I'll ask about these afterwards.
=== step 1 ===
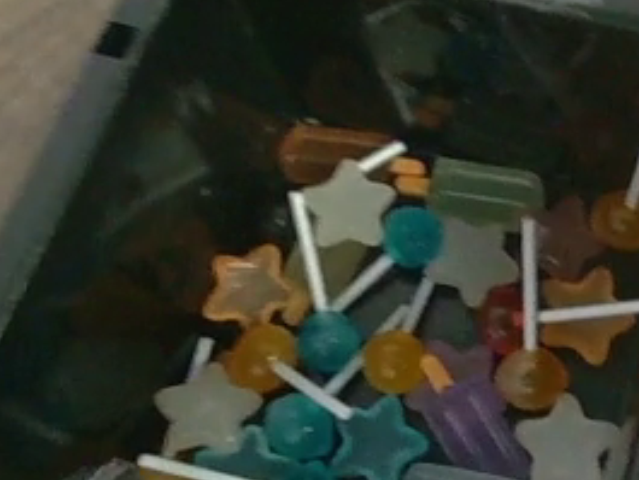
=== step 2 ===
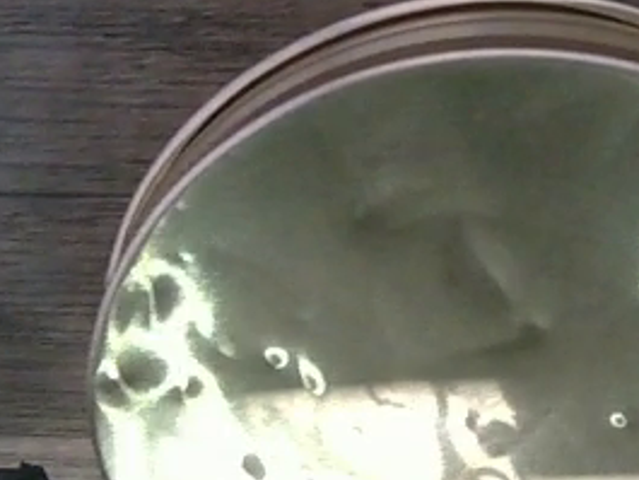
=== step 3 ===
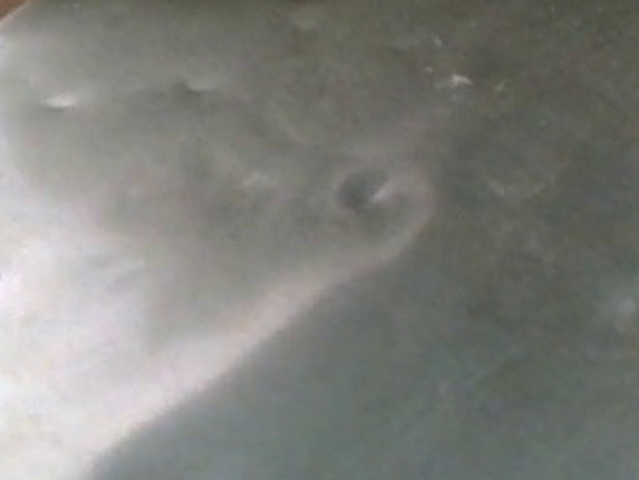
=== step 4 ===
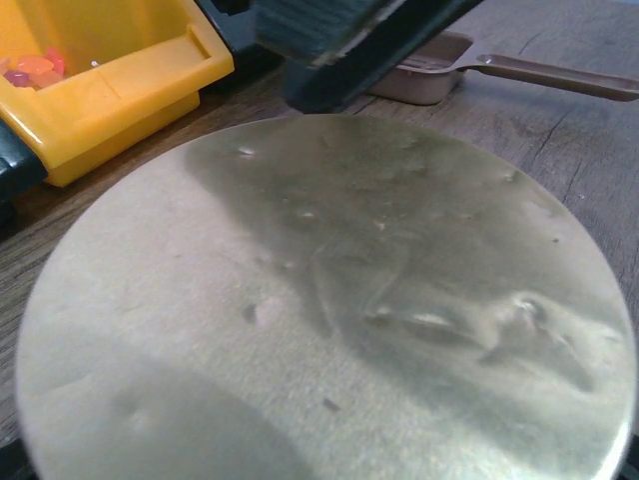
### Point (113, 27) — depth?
I'd estimate 24 cm.

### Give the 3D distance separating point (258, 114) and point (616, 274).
Just about 20 cm.

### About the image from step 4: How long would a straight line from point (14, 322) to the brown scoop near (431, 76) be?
I'd say 23 cm.

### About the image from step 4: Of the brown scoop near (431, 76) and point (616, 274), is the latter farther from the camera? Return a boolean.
False

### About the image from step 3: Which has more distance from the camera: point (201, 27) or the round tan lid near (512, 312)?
Point (201, 27).

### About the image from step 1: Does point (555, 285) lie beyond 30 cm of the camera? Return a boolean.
False

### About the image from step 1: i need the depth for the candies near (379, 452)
It's 20 cm away.

